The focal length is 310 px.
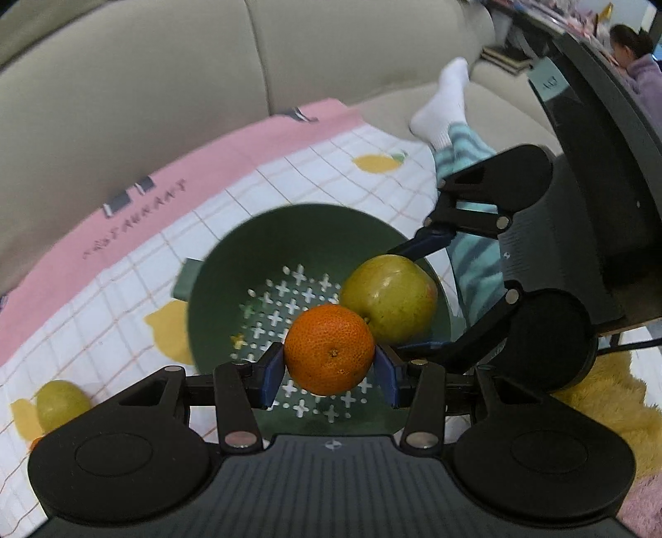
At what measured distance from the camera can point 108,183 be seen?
1.086 ft

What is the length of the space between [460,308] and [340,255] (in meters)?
0.139

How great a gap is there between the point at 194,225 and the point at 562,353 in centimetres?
35.2

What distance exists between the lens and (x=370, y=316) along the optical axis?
17.4 centimetres

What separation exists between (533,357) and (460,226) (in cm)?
8.8

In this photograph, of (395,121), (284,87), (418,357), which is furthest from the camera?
(395,121)

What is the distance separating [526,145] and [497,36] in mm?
1155

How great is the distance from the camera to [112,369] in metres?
0.232

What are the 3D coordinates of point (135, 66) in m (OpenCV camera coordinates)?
(-0.262, -0.281, 0.274)

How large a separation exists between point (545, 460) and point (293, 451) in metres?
0.054

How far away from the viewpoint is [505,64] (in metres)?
0.719

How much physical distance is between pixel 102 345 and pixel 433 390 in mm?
307

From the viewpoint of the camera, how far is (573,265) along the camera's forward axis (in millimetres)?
97

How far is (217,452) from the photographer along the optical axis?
5.7 centimetres

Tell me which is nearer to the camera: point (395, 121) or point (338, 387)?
point (338, 387)

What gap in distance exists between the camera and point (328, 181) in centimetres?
39.0

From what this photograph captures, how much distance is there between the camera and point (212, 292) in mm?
226

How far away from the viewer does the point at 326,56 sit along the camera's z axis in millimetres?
455

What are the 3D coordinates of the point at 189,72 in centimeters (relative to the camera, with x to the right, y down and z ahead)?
(-20.3, -29.0, 33.2)

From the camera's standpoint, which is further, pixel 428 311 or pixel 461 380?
pixel 428 311

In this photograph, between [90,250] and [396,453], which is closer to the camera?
[396,453]

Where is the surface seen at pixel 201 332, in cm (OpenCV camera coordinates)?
(-9.3, 4.0, 20.3)

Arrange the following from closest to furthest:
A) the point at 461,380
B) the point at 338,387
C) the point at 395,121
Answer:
1. the point at 461,380
2. the point at 338,387
3. the point at 395,121
